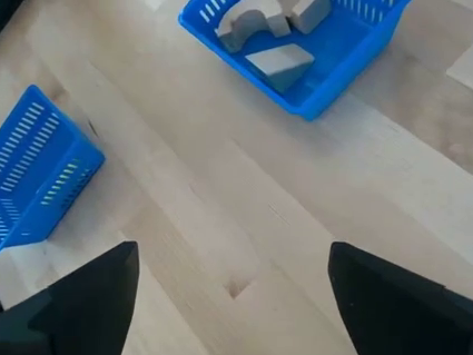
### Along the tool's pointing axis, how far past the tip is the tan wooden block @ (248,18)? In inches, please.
9.9

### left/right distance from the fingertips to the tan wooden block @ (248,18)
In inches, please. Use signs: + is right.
1.0

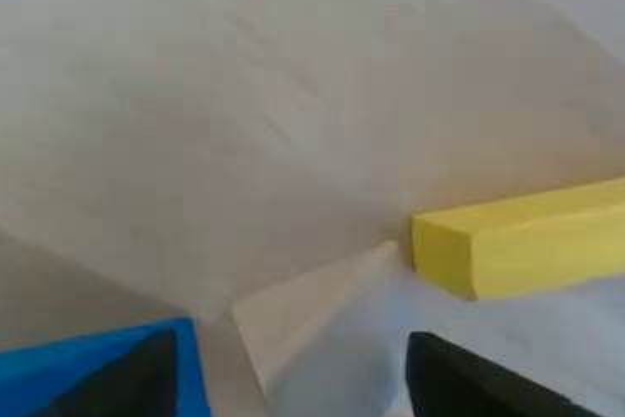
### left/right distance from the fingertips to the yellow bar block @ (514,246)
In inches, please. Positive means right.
1.5

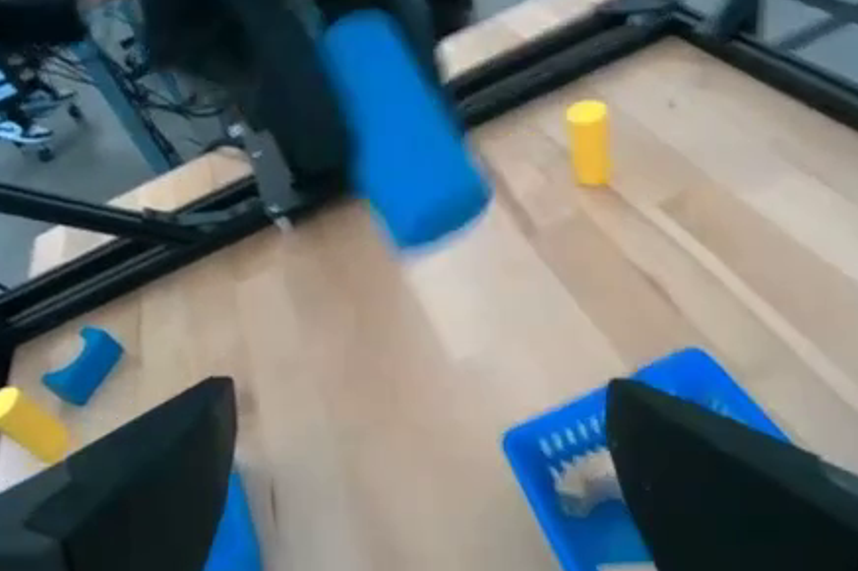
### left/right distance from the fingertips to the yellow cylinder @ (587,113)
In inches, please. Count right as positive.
5.9

